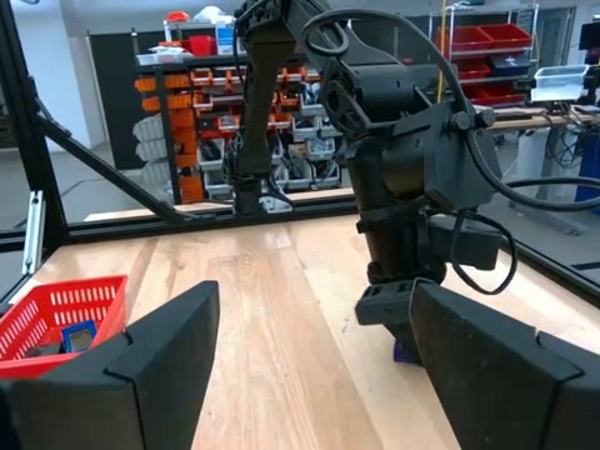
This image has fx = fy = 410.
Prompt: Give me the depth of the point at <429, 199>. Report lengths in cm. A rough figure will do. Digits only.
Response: 31

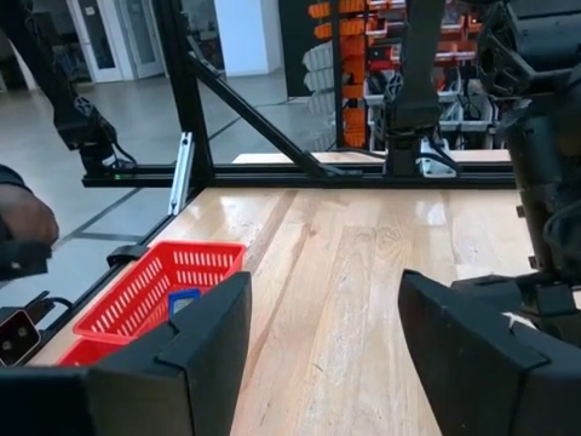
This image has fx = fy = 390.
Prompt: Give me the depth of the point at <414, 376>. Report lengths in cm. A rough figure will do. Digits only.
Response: 33

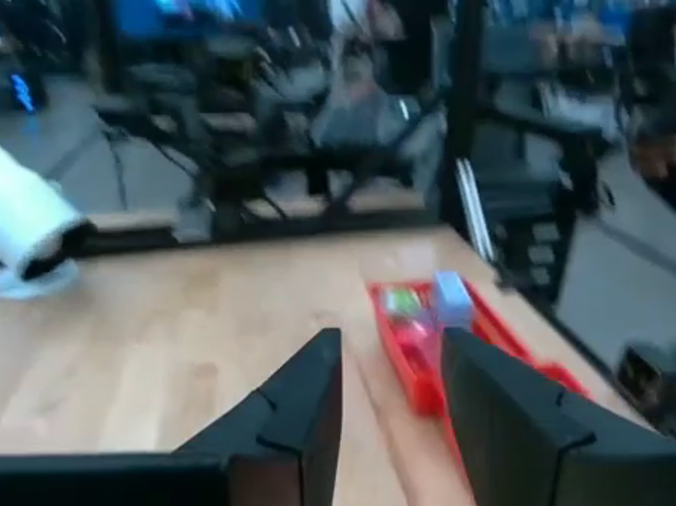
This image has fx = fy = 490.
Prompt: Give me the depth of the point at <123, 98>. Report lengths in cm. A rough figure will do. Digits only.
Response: 111

